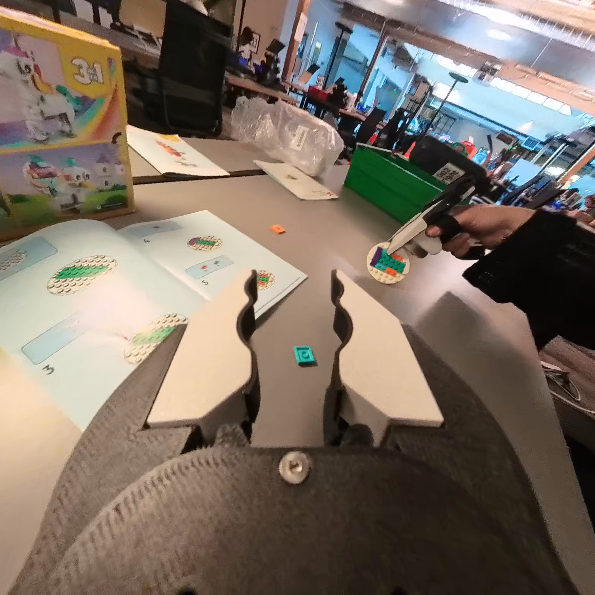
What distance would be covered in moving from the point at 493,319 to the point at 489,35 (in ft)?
21.98

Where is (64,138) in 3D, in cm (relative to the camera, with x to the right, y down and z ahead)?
(-19.0, -12.9, 20.4)

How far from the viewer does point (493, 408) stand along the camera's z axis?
265 mm

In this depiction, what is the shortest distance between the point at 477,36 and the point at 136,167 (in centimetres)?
686.7

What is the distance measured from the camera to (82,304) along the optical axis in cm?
17.6

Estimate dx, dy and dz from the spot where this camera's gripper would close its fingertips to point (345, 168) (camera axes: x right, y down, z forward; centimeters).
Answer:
(16.6, -43.4, 71.8)

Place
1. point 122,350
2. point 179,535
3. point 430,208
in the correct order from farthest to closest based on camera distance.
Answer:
point 430,208
point 122,350
point 179,535

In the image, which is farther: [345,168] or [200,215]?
[345,168]

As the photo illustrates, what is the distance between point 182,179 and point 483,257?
0.47 metres

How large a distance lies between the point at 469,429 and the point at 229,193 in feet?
1.45

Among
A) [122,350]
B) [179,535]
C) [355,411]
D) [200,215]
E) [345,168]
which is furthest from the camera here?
[345,168]

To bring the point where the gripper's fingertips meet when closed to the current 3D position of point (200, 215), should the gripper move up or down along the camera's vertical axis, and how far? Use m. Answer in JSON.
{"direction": "up", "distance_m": 0.095}

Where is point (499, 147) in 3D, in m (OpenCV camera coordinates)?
(3.673, -2.737, 4.541)

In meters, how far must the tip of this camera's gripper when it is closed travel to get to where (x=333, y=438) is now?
0.12

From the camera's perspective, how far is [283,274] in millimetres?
305

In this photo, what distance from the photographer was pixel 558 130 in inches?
190.10

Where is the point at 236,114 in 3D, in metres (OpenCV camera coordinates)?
(-0.137, -0.415, 0.566)

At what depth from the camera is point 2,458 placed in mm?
120

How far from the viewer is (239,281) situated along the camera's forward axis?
0.391 ft

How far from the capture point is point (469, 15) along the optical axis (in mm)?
4305

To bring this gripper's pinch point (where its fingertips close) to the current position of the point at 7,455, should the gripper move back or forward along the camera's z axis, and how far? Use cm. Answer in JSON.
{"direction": "back", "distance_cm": 3.1}

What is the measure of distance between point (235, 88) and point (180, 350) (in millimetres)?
3820

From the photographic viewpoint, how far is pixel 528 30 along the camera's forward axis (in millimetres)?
3980

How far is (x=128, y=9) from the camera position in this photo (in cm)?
174.4

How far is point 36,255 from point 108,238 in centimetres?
4.8

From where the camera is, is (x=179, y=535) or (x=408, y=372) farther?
(x=408, y=372)

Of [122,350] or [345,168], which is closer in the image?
[122,350]
